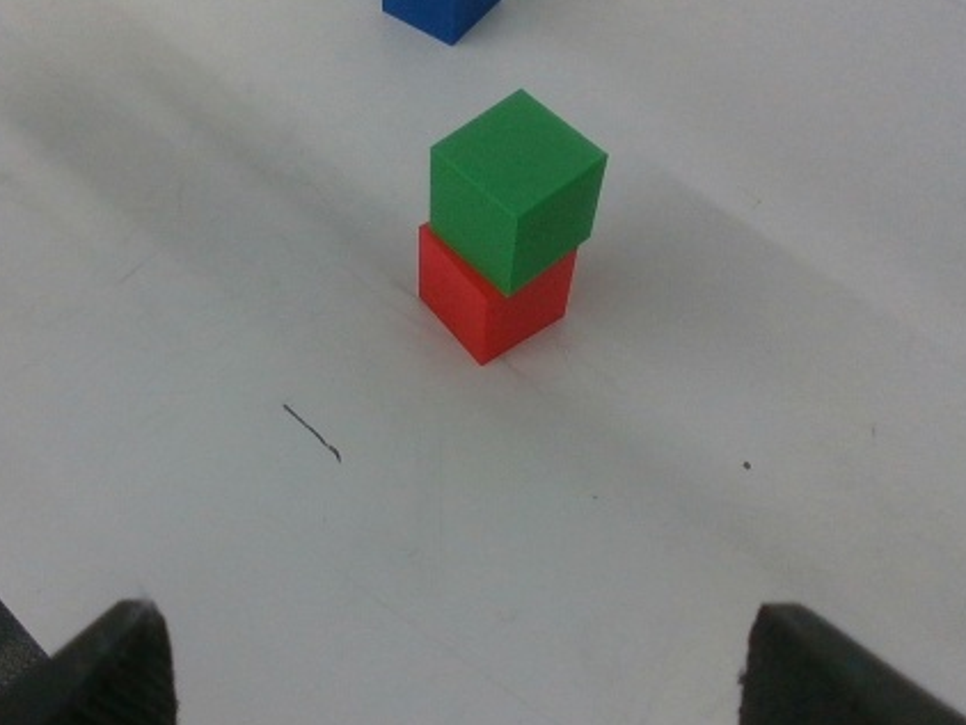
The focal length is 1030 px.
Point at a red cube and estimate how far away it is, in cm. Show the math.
Position in the image: (491, 319)
Endpoints: (420, 287), (562, 314)
Span in the image = √((562 - 420)² + (314 - 287)²) = 145 px
Real span ≈ 6.7 cm
Distance from the camera = focal length · real span / span in the image = 1030 · 6.7 / 145 = 47.6 cm
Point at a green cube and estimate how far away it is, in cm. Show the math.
Position in the image: (516, 168)
Endpoints: (453, 249), (573, 129)
Span in the image = √((573 - 453)² + (249 - 129)²) = 170 px
Real span ≈ 6.9 cm
Distance from the camera = focal length · real span / span in the image = 1030 · 6.9 / 170 = 41.8 cm
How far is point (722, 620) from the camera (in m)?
0.42
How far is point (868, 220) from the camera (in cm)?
51.7
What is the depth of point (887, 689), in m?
0.09
